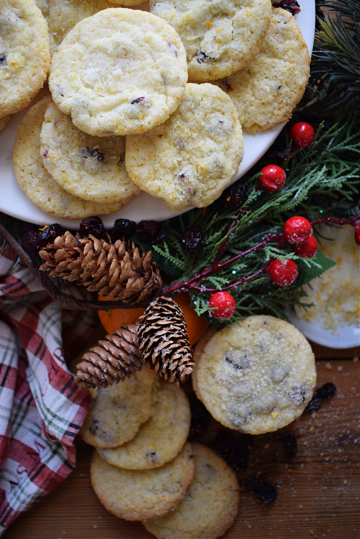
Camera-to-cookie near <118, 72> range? 10.9 in.
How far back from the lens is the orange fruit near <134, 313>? 13.0 in.
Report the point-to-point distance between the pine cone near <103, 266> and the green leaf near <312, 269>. 5.3 in.
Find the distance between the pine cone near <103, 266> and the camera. 11.0 in.
